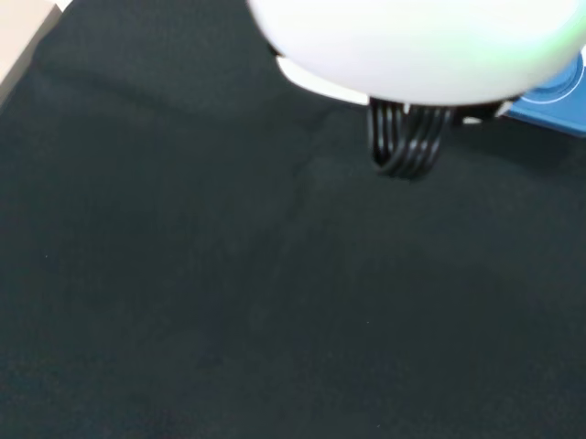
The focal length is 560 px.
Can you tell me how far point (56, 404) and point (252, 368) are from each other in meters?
0.12

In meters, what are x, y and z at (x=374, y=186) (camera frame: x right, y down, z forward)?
(0.050, -0.021, 0.350)

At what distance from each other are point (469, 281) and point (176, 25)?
0.935 ft

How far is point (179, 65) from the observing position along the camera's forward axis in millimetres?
413

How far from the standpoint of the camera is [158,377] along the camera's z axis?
12.89 inches

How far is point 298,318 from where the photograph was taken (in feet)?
1.07

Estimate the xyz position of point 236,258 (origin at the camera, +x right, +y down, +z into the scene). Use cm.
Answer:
(-3.6, 2.4, 34.8)

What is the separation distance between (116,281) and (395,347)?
17.7 cm

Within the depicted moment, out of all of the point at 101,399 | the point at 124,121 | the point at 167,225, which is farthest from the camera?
the point at 124,121

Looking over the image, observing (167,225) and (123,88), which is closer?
(167,225)

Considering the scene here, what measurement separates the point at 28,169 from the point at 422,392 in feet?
1.00

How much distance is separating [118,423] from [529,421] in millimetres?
222

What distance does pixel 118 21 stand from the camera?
439mm

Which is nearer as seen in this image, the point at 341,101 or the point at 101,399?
the point at 101,399

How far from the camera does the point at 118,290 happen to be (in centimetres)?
35.3

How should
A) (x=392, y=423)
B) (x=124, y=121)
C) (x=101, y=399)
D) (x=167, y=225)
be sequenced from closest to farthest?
1. (x=392, y=423)
2. (x=101, y=399)
3. (x=167, y=225)
4. (x=124, y=121)

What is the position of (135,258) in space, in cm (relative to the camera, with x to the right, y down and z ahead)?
(-10.2, 2.5, 35.9)

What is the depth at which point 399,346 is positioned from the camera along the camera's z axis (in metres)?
0.31

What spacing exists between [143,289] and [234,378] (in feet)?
0.27

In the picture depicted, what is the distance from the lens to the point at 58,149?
1.320 feet

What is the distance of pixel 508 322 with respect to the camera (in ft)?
1.01

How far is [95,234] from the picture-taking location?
371 mm

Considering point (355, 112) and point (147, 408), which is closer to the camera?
point (147, 408)
